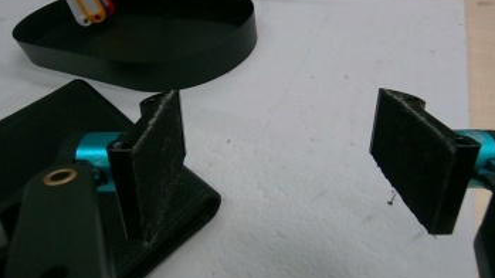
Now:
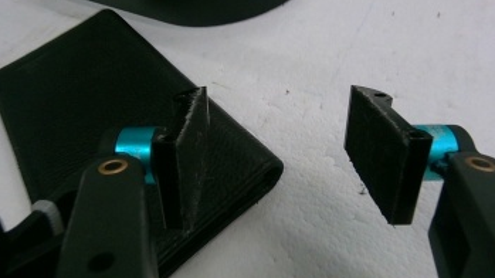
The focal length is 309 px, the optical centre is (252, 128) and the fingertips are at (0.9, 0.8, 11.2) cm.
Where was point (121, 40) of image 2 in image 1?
[90, 104]
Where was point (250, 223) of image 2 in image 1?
[194, 247]
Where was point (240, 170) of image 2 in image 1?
[184, 201]
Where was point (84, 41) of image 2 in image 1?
[57, 106]
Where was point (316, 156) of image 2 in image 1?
[249, 190]
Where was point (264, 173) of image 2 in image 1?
[203, 202]
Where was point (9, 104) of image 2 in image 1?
out of view
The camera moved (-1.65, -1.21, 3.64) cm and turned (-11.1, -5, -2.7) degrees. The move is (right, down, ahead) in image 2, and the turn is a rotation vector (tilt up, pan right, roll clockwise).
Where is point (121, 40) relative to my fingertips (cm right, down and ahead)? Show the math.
Same point in image 1: (90, 104)
Lens distortion: small
Corrected for the turn = (90, 104) rotated by (11.1, 5, 2.7) degrees = (121, 37)
Disparity in y = 37 - 40 = -3 px, too small to triangulate
Depth: about 19.7 cm
Right of the camera = (x - centre x) * depth / focal length = (121 - 252) * 19.7 / 309 = -8.4 cm
Down from the camera = (y - centre y) * depth / focal length = (40 - 128) * 19.7 / 309 = -5.6 cm
Offset = (right, down, depth) - fingertips = (-8.4, -5.6, 19.7) - (0.9, 0.8, 11.2) = (-9.3, -6.4, 8.5) cm
Between the fingers? no
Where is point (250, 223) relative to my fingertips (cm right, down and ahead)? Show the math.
Same point in image 1: (194, 247)
Lens distortion: small
Corrected for the turn = (194, 247) rotated by (11.1, 5, 2.7) degrees = (220, 179)
Disparity in y = 179 - 223 = -44 px
Pixels from centre = 179 - 128 = 51 px
Depth = (focal length * move down - pixels from centre * move ahead) / disparity = (309 * (-1.21) - 51 * 3.64) / (-44) = (-373.89 - 185.64) / (-44) = -559.53 / (-44) = 12.7 cm
Right of the camera = (x - centre x) * depth / focal length = (250 - 252) * 12.7 / 309 = -0.1 cm
Down from the camera = (y - centre y) * depth / focal length = (223 - 128) * 12.7 / 309 = 3.9 cm
Offset = (right, down, depth) - fingertips = (-0.1, 3.9, 12.7) - (0.9, 0.8, 11.2) = (-1.0, 3.1, 1.5) cm
Between the fingers? no
